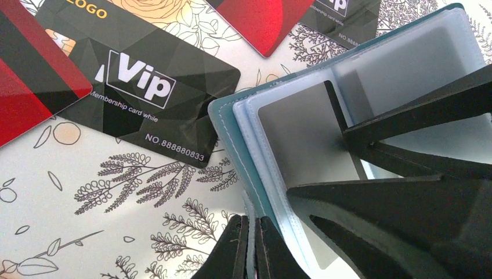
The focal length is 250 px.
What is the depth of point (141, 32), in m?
0.113
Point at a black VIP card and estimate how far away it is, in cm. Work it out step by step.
Location: (158, 79)
Opposite edges: (105, 133), (147, 22)
Size in the image = √((147 - 105)² + (133 - 22)²) = 119 px
Actual size ≈ 5.4 cm
Depth = focal length · actual size / size in the image = 250 · 5.4 / 119 = 11.3 cm
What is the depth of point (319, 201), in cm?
8.7
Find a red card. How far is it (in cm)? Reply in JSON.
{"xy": [43, 82], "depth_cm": 9.6}
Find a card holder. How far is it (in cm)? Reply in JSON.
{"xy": [426, 54], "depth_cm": 11.9}
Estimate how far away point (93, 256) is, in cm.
9.7
